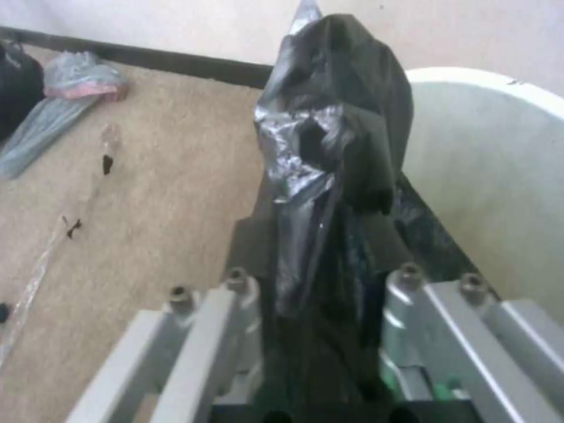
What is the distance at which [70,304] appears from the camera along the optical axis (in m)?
0.586

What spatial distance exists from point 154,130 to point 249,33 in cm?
32.3

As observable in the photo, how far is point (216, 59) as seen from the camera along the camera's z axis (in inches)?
28.05

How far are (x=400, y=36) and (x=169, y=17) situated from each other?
54.6 centimetres

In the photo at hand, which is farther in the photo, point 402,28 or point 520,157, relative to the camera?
point 402,28

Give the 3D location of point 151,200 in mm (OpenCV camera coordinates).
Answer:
(-300, -20, 648)

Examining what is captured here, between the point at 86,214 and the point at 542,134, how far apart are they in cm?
81.6

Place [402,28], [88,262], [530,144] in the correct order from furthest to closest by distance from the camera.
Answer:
1. [88,262]
2. [402,28]
3. [530,144]

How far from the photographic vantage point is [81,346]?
542 mm

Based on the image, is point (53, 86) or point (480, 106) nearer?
point (480, 106)

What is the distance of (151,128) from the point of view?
0.748 metres

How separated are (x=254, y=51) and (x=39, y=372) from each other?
0.651m

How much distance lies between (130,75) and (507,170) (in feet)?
3.110

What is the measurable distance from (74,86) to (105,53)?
0.185m

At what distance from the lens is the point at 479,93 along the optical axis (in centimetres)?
22.8

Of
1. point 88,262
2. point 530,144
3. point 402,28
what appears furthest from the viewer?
point 88,262

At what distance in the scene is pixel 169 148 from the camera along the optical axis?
27.68 inches

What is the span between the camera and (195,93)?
2.493 ft

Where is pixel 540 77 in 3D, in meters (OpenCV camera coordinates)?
(0.371, -0.146, 0.411)

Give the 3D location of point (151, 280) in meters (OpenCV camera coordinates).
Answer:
(-0.261, 0.102, 0.562)

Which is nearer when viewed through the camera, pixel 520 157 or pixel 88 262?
pixel 520 157

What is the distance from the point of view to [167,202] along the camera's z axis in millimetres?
635

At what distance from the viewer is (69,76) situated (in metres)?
0.801
